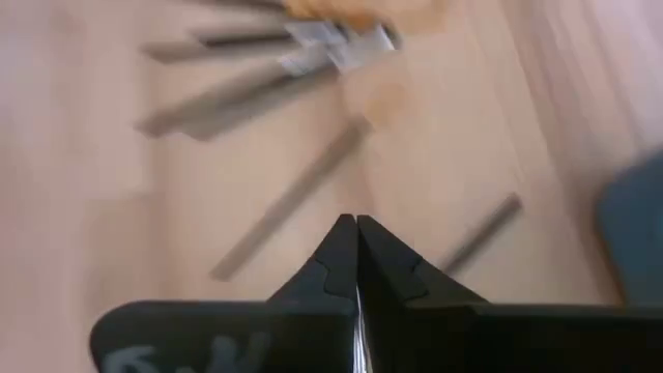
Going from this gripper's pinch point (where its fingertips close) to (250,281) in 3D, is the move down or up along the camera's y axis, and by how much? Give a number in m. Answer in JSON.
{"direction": "down", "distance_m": 0.037}

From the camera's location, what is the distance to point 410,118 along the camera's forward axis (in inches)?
8.28

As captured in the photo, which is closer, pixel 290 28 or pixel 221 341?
pixel 221 341

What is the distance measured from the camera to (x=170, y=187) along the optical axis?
0.216 meters

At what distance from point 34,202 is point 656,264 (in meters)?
0.347

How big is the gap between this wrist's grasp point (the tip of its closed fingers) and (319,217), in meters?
0.096

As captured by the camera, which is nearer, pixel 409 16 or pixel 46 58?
pixel 409 16

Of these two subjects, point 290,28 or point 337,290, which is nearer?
point 337,290

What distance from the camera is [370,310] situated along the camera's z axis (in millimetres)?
80

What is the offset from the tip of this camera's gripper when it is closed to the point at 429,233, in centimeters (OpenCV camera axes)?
(4.8, 0.8, 8.7)

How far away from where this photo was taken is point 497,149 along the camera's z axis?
20.2cm

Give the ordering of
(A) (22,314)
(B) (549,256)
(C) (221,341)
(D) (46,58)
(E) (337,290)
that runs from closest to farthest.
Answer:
(C) (221,341)
(E) (337,290)
(B) (549,256)
(A) (22,314)
(D) (46,58)

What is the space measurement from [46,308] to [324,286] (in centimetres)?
23.5

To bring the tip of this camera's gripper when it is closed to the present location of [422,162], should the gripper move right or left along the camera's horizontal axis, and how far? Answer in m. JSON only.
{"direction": "right", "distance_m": 0.046}

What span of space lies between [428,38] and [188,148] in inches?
6.84

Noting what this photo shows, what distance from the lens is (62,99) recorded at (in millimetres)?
236

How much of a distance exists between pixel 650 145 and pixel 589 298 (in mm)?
97

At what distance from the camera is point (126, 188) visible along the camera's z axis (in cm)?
21.9

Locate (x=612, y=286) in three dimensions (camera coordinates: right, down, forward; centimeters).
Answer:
(15.6, 5.4, 18.2)

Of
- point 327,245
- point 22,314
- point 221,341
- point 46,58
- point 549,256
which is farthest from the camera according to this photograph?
point 46,58

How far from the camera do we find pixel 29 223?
0.220 m

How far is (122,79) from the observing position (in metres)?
0.235

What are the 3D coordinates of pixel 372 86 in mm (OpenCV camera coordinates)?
(28, -66, 217)

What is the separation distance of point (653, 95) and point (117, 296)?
347mm

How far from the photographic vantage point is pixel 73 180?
223 mm

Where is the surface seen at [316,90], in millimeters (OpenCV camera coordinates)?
(-8, -64, 220)
